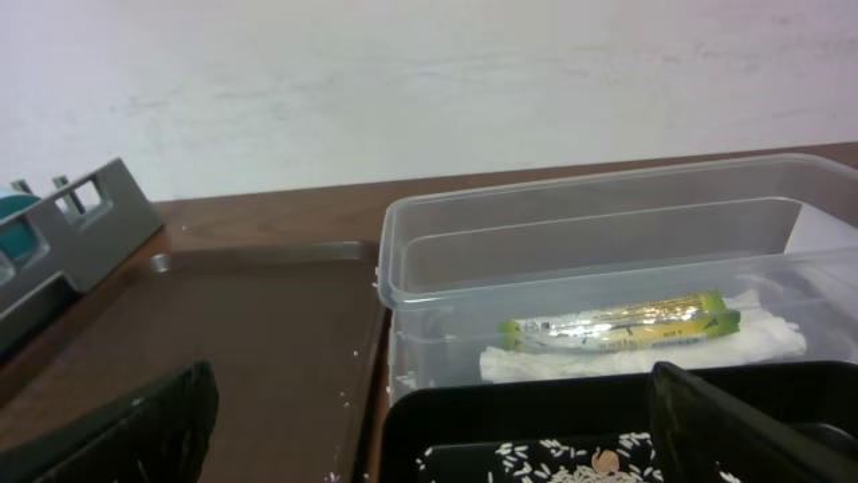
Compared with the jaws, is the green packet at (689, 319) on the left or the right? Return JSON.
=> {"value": "right"}
